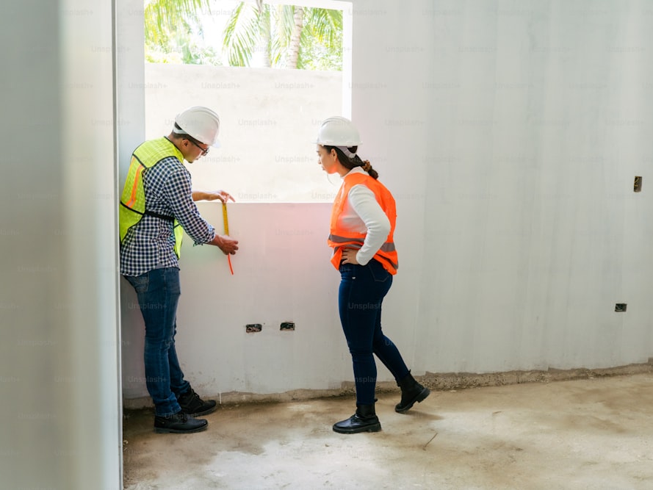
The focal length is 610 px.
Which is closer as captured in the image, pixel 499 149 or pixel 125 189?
pixel 125 189

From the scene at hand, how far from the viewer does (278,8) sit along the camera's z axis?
11.9 metres

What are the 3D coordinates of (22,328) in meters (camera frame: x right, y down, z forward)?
(-0.63, 0.17, 1.27)

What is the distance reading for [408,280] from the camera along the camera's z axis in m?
3.88

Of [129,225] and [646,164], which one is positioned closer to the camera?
[129,225]

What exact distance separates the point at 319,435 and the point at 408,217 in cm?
143

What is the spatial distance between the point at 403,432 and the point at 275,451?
2.33 feet

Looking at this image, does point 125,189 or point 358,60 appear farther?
point 358,60

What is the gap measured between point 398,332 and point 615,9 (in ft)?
8.53

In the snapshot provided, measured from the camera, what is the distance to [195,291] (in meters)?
3.54

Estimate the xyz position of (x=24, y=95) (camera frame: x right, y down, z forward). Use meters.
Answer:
(-0.59, -0.29, 1.20)

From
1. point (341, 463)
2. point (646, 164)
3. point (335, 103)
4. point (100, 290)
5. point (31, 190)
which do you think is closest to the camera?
point (31, 190)

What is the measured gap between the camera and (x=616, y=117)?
4.16 meters

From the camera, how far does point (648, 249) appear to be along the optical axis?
4318 mm

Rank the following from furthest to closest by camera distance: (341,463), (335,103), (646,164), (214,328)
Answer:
1. (335,103)
2. (646,164)
3. (214,328)
4. (341,463)

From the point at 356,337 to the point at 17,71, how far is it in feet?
7.68

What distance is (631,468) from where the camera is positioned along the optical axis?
2.89 m

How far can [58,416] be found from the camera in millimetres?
1322

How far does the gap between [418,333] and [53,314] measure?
2895mm

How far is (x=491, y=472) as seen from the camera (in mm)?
2846

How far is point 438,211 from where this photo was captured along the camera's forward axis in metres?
3.89

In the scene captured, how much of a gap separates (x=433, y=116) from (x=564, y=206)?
1.12m

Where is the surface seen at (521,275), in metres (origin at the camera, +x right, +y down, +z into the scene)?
(1.30, 0.21, 4.08)
